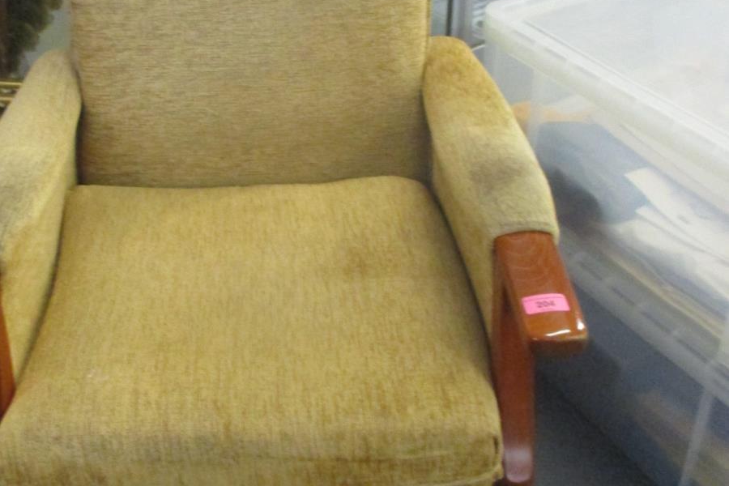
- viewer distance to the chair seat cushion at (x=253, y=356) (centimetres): 166
